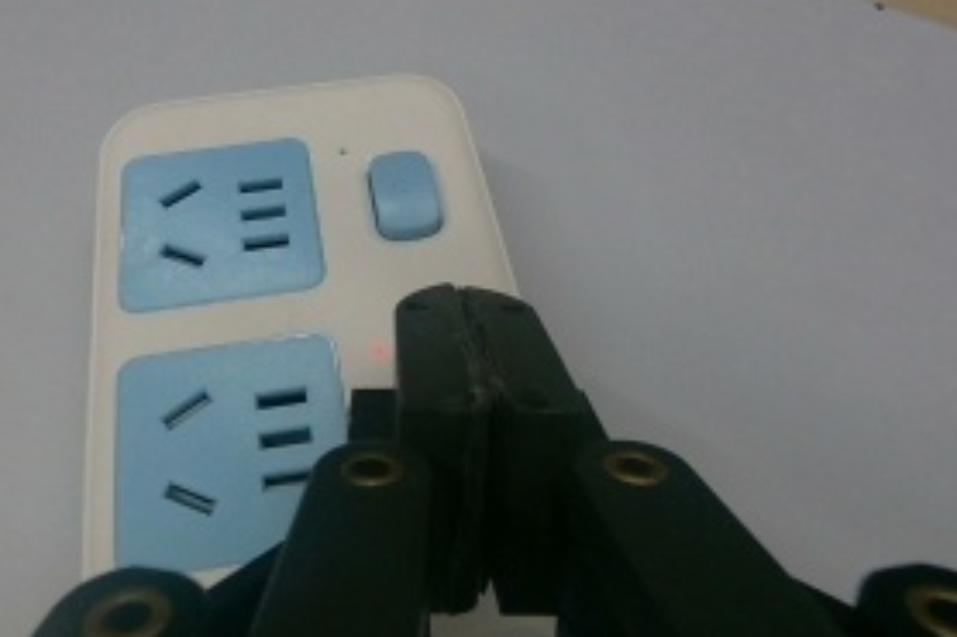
Question: If a cloth were dragged sideways across the view toward the right, which would be the final one it met, the strip or the blue rocker switch?
Answer: the blue rocker switch

Question: If the gripper drifted off the strip and ended up over the blue rocker switch, which way did it drift, left or right?
Answer: right

